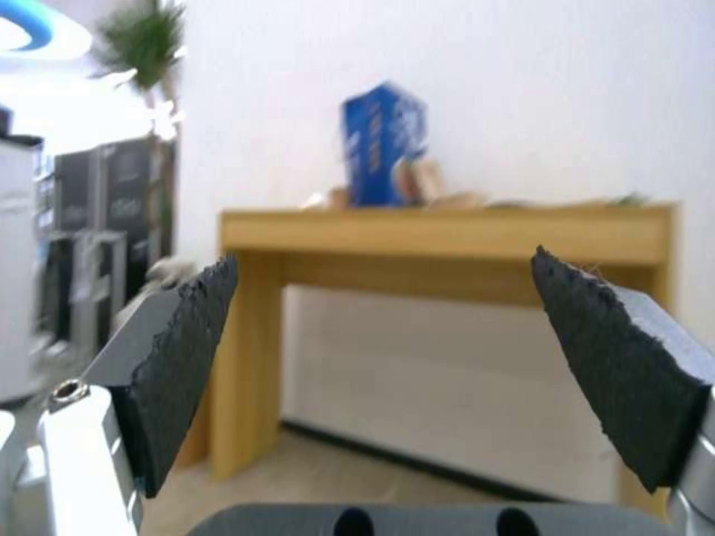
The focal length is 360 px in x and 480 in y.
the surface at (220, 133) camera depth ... 202 cm
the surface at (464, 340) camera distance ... 147 cm
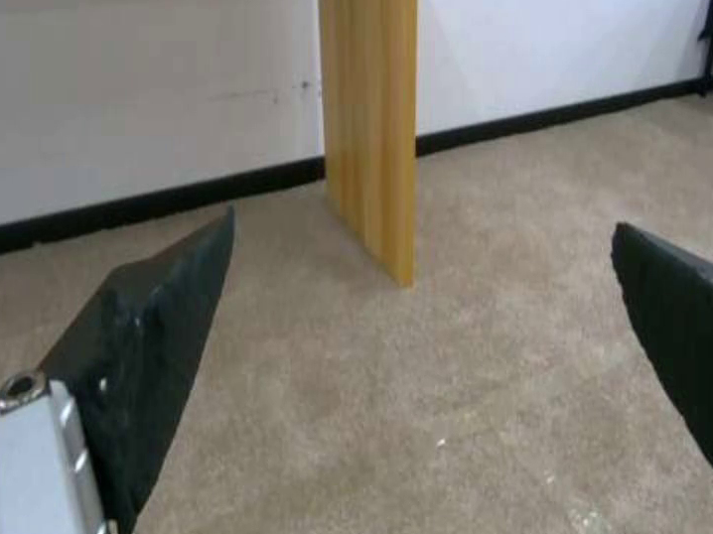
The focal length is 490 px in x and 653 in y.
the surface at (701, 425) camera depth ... 10 cm
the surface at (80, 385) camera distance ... 9 cm
